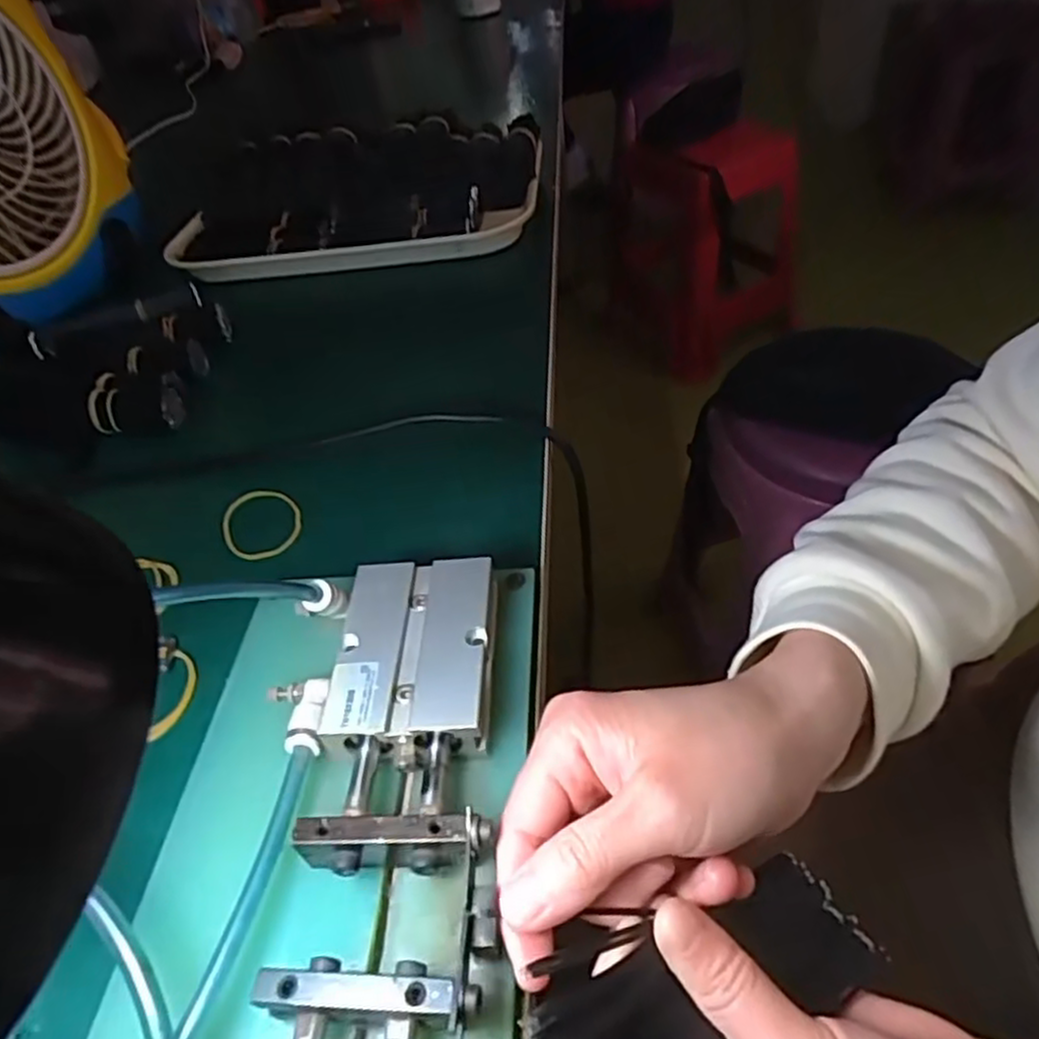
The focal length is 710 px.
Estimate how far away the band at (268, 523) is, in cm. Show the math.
Edge pixels: (219, 525), (303, 525)
Real span ≈ 4.2 cm
Apparent span = 303 - 219 = 84 px
Distance = focal length × real span / apparent span = 710 × 4.2 / 84 = 35.5 cm
